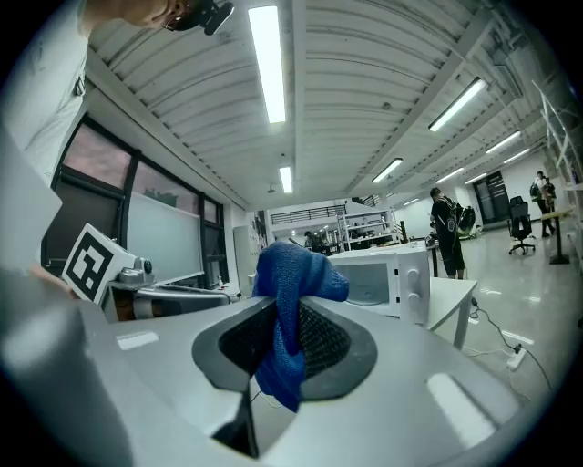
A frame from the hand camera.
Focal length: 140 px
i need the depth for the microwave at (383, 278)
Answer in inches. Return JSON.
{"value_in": 20.5}
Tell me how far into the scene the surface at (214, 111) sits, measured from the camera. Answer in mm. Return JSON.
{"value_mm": 1259}
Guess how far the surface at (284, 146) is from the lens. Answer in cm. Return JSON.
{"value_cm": 216.9}
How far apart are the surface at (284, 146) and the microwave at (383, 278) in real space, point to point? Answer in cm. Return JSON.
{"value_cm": 238.5}
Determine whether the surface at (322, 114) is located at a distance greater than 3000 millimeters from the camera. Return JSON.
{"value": false}
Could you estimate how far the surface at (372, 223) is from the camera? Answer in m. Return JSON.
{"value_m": 3.930}
